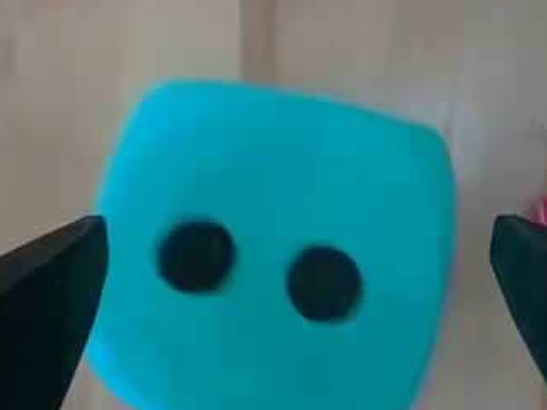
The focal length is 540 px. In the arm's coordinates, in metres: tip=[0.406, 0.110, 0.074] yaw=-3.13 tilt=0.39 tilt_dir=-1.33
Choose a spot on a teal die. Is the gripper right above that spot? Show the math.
Teal die: pixel (275, 251)
Where the gripper would land: (304, 235)
Offset right in the image ≈ -0.006 m
Offset up in the image ≈ -0.003 m
Image right, in the arm's axes = (cos(yaw), sin(yaw)) = (cos(-3.13), sin(-3.13)) = (-1.000, -0.012)
Image up, in the arm's axes = (-sin(yaw), cos(yaw)) = (0.012, -1.000)
Move = offset right × image right + offset up × image up = -0.006 × (-1.000, -0.012) + (-0.003) × (0.012, -1.000) = (0.006, 0.003) m
Goal = tip + move = (0.406, 0.110) + (0.006, 0.003) = (0.412, 0.113) m
Distance to move = √(0.006² + 0.003²) = 0.007 m
Lined up (within 0.02 m)? 0.007 < 0.02, so yes
